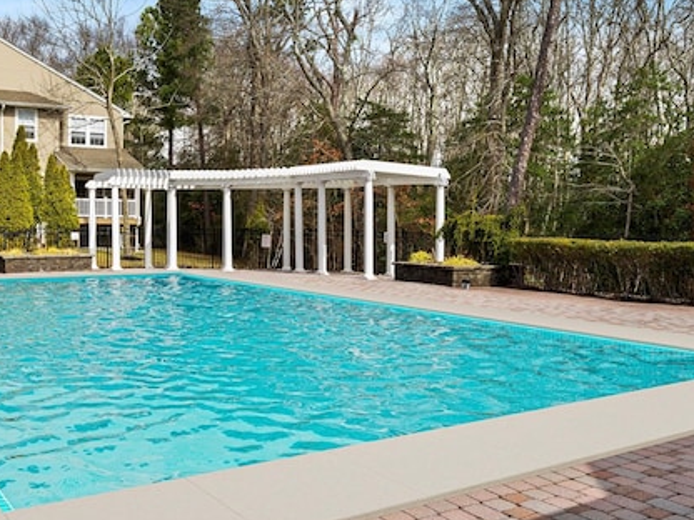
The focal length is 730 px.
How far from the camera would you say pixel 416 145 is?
93.3ft

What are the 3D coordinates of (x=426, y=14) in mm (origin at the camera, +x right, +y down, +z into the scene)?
(2884, -8999, 26554)

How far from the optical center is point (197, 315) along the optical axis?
510 inches

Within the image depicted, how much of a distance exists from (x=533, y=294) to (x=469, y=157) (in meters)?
8.55

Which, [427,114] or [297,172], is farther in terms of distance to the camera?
[427,114]

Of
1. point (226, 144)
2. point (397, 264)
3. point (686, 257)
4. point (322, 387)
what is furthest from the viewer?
point (226, 144)

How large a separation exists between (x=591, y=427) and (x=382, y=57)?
23629 mm

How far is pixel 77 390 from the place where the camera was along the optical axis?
24.1 feet

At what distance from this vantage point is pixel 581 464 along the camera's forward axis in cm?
476

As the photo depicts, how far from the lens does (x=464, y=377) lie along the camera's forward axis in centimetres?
835

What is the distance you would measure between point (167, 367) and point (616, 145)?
1651 cm

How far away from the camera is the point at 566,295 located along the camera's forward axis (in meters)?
15.9

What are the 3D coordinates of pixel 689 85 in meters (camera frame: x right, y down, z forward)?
(11.46, -5.87, 25.09)

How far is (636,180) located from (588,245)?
521cm

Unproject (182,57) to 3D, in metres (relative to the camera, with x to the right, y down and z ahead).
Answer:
(-7.65, -9.44, 33.19)

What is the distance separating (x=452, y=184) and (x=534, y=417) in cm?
1746

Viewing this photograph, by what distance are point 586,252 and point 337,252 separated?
462 inches

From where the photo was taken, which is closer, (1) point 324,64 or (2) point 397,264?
(2) point 397,264

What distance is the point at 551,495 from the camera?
13.6 ft

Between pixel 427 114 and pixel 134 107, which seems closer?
pixel 427 114

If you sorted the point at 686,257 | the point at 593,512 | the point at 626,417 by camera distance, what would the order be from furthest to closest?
the point at 686,257 → the point at 626,417 → the point at 593,512

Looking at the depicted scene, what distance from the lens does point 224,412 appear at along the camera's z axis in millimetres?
6801

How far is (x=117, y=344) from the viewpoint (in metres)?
9.97
